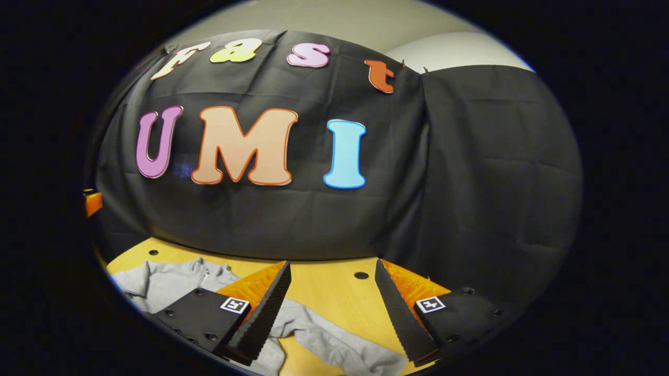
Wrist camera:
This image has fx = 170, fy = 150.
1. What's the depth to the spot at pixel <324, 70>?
approx. 59.6 centimeters
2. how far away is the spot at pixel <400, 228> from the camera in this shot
approx. 72.9 centimeters
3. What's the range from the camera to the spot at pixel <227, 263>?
approx. 47.7 centimeters
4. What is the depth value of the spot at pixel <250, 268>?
approx. 50.3 centimeters
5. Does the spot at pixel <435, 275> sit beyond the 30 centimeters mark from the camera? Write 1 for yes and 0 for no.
1
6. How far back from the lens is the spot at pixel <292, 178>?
approx. 58.7 centimeters
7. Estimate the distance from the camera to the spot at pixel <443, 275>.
approx. 59.0 centimeters
